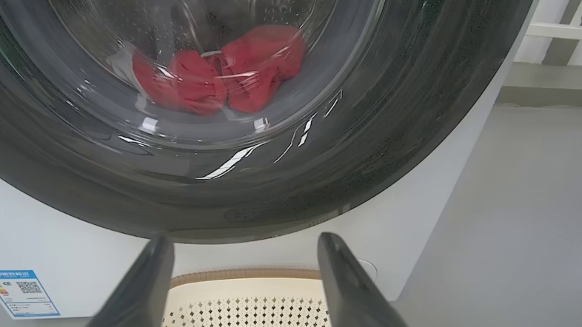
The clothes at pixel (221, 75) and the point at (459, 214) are 684 mm apart.
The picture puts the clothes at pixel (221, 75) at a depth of 428 mm.
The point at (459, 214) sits 868 mm from the camera.
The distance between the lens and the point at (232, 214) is 377 mm.
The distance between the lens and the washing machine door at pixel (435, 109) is 333 mm.
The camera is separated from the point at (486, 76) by 320 mm.
